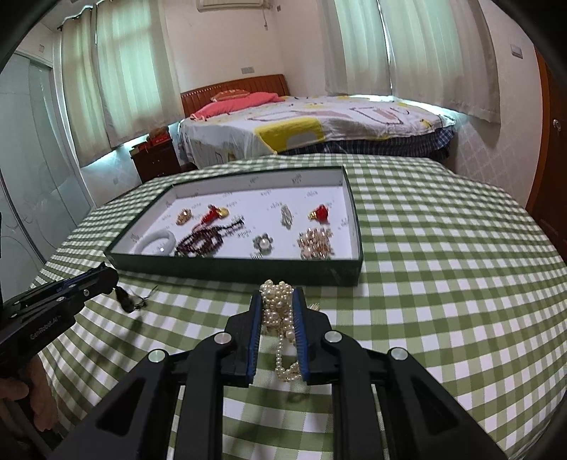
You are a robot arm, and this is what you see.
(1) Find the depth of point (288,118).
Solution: Roughly 64.4 cm.
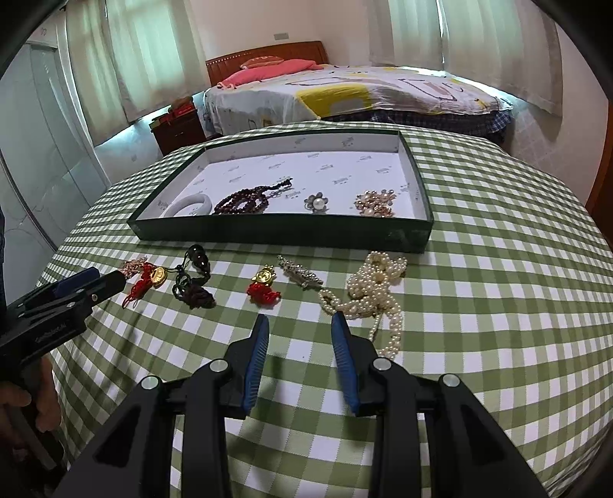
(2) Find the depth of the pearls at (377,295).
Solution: Roughly 14.3 cm.
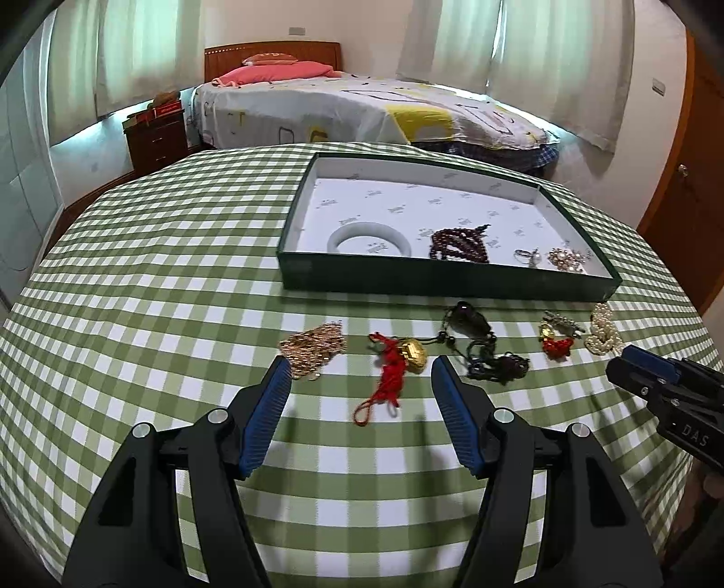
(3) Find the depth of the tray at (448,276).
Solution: Roughly 18.9 cm.
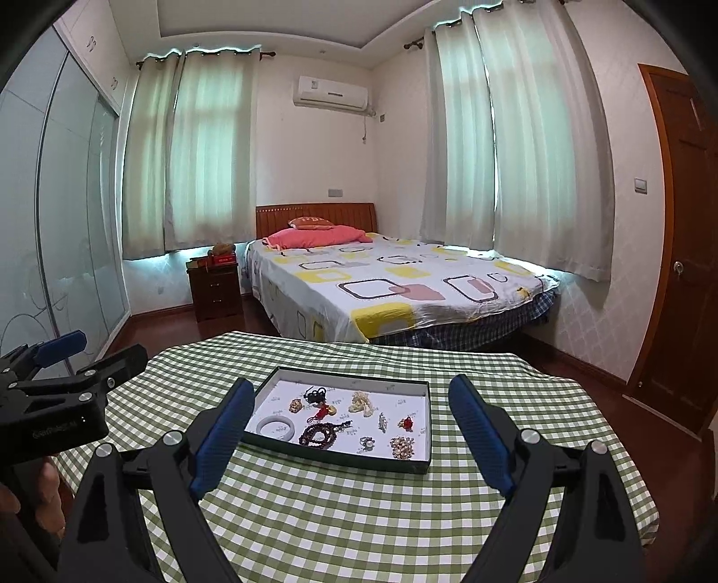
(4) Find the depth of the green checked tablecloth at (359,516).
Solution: Roughly 28.8 cm.
